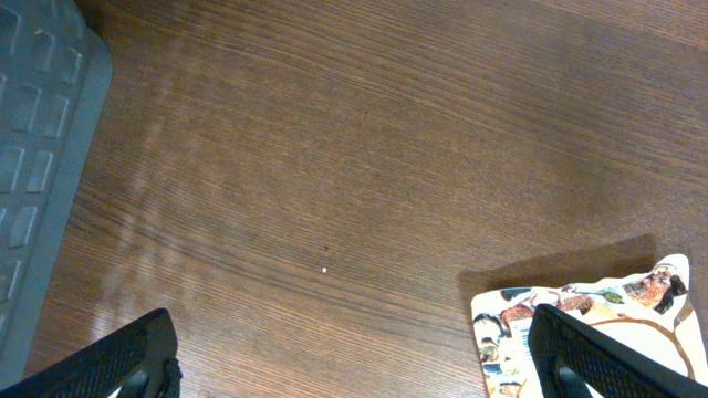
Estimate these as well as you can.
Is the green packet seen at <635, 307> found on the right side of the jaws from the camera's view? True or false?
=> true
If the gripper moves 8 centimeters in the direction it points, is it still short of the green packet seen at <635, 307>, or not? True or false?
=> true
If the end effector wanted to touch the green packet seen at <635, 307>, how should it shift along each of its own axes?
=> right by 21.1 centimeters; down by 11.8 centimeters; forward by 13.3 centimeters
